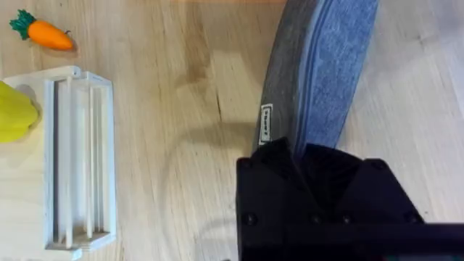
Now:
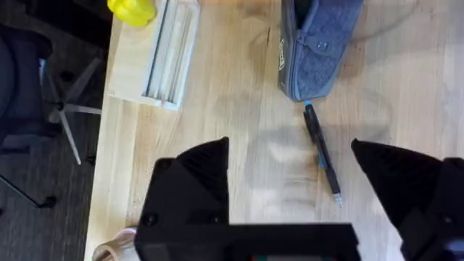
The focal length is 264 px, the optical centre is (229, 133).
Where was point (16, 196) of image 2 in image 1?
out of view
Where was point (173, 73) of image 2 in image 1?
[93, 188]
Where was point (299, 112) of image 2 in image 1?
hidden
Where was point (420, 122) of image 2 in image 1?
[455, 181]
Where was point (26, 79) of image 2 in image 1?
out of view
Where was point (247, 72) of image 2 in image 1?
[203, 160]
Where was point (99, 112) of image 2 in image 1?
hidden
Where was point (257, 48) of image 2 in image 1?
[207, 124]
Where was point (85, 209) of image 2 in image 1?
out of view
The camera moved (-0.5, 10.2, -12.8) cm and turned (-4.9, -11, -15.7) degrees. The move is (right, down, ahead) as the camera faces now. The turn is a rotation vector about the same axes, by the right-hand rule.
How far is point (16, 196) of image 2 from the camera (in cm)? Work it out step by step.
Same point in image 1: out of view, so can't triangulate
Estimated depth ≈ 181.4 cm
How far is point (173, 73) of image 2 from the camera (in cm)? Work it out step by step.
Same point in image 1: (93, 188)
Lens distortion: small
With the camera's turn undone = (93, 188) rotated by (4.9, 11, 15.7) degrees = (147, 133)
Parallax in y = 133 - 73 = 60 px
Pixels from centre = 133 - 133 = 0 px
Depth = (focal length · move down - pixels from centre · move ahead) / parallax = (264 · 10.2 - 0 · (-12.8)) / 60 = (2692.8 - 0) / 60 = 2692.8 / 60 = 44.9 cm
